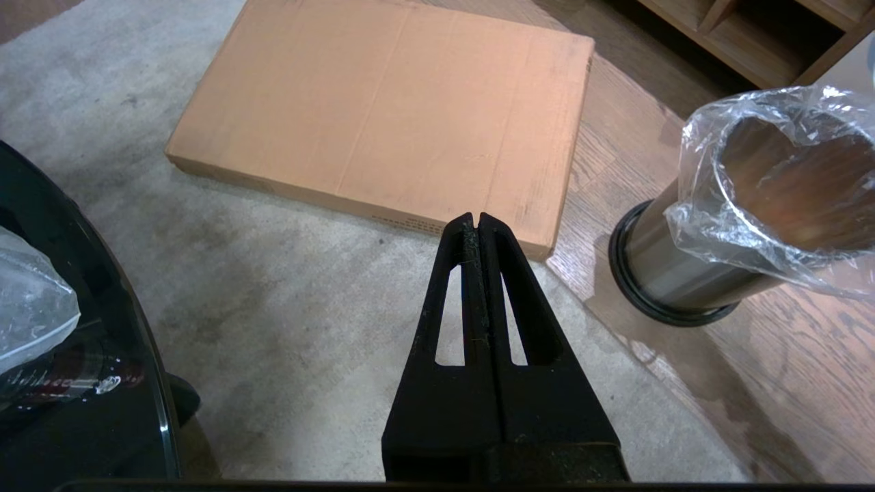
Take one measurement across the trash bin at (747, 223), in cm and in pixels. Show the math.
Actual span ≈ 24.7 cm
Opposite edges: (727, 98), (758, 291)
Apparent span = sqrt((758 - 727)^2 + (291 - 98)^2) = 195 px
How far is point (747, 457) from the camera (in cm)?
66.3
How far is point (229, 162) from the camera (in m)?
0.769
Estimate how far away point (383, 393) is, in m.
0.707
